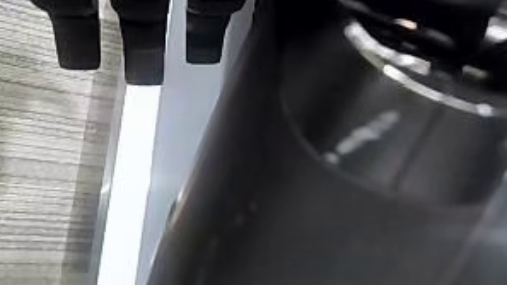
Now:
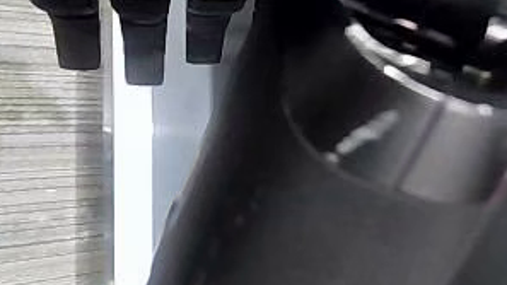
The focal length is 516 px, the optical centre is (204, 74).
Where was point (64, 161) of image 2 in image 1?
[47, 279]
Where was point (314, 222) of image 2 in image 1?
on the gripper
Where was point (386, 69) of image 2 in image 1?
on the gripper
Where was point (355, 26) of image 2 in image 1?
on the gripper
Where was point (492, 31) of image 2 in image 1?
on the gripper
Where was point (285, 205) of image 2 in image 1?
on the gripper
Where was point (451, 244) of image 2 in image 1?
on the gripper
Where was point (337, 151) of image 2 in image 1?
on the gripper
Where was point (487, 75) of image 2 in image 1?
on the gripper
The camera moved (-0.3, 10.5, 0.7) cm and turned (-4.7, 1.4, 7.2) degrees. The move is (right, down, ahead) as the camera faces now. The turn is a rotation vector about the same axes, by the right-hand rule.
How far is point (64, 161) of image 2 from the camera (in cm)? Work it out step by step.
Same point in image 1: (47, 279)
Lens distortion: small
With the camera's turn undone = (47, 279) rotated by (4.7, -1.4, -7.2) degrees = (62, 251)
Disparity in y = 251 - 161 = 90 px
Pixels from centre = 251 - 74 = 177 px
Depth = (focal length * move down - pixels from centre * move ahead) / disparity = (516 * 10.5 - 177 * 0.7) / 90 = (5418 - 123.9) / 90 = 5294.1 / 90 = 58.8 cm
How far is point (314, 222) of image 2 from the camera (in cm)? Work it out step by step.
Same point in image 1: it moves with the camera, so can't triangulate
Depth ~ 6.5 cm
